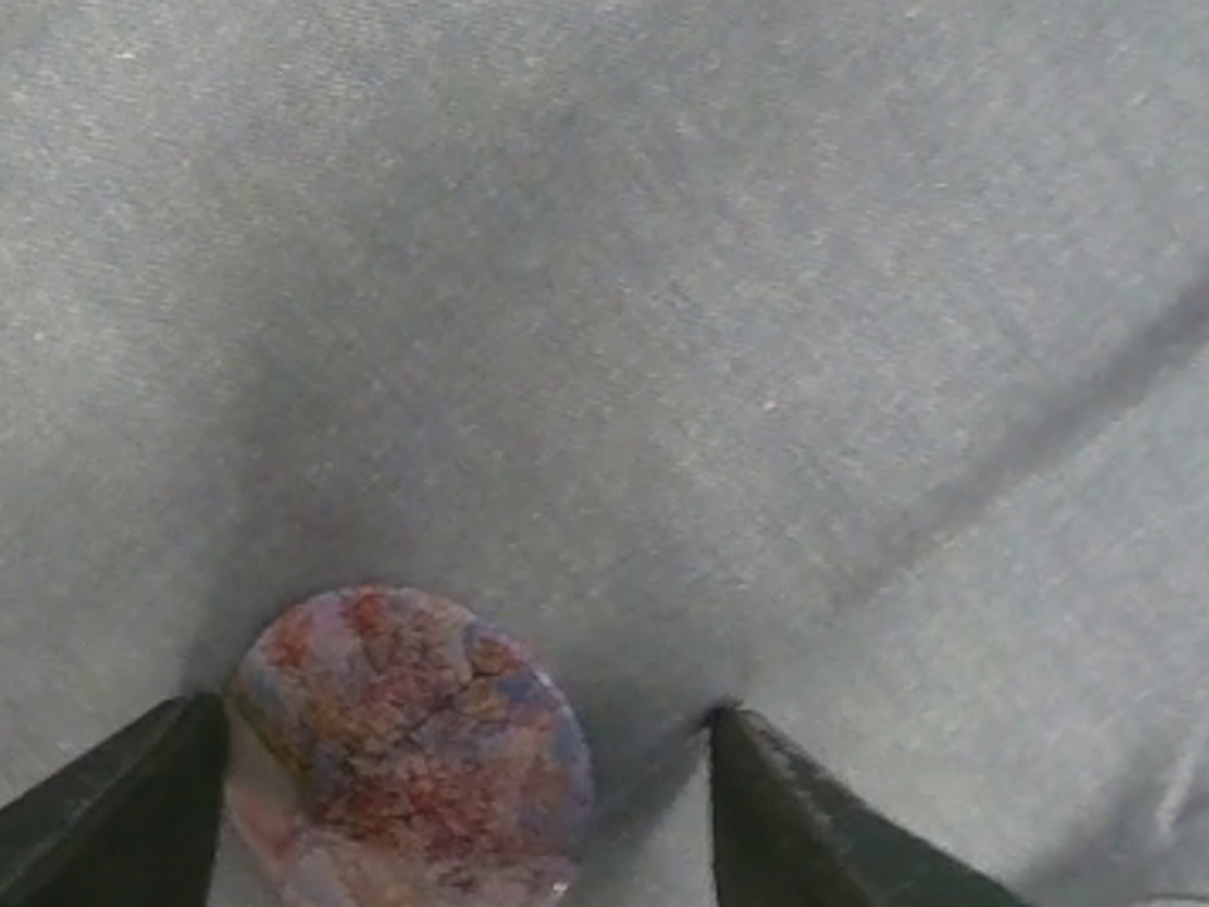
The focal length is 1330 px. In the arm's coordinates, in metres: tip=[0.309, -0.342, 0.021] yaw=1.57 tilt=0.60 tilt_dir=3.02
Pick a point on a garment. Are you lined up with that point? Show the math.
Garment: pixel (854, 164)
Where the gripper would land if lowered vertically: (461, 732)
Offset right in the image ≈ 0.043 m
Offset up in the image ≈ 0.062 m
Image right, in the arm's axes = (cos(yaw), sin(yaw)) = (cos(1.57), sin(1.57)) = (0.001, 1.000)
Image up, in the arm's axes = (-sin(yaw), cos(yaw)) = (-1.000, 0.001)
Move = offset right × image right + offset up × image up = 0.043 × (0.001, 1.000) + 0.062 × (-1.000, 0.001) = (-0.062, 0.043) m
Goal = tip + move = (0.309, -0.342) + (-0.062, 0.043) = (0.247, -0.299) m
Length of the move = √((-0.062)² + 0.043²) = 0.075 m
Lined up (within 0.02 m)? 0.075 ≥ 0.02, so no
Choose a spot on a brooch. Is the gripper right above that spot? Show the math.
Brooch: pixel (412, 776)
Where the gripper would land if lowered vertically: (461, 732)
Offset right in the image ≈ -0.005 m
Offset up in the image ≈ -0.005 m
Image right, in the arm's axes = (cos(yaw), sin(yaw)) = (cos(1.57), sin(1.57)) = (0.001, 1.000)
Image up, in the arm's axes = (-sin(yaw), cos(yaw)) = (-1.000, 0.001)
Move = offset right × image right + offset up × image up = -0.005 × (0.001, 1.000) + (-0.005) × (-1.000, 0.001) = (0.005, -0.005) m
Goal = tip + move = (0.309, -0.342) + (0.005, -0.005) = (0.314, -0.347) m
Length of the move = √(0.005² + (-0.005)²) = 0.007 m
Lined up (within 0.02 m)? 0.007 < 0.02, so yes
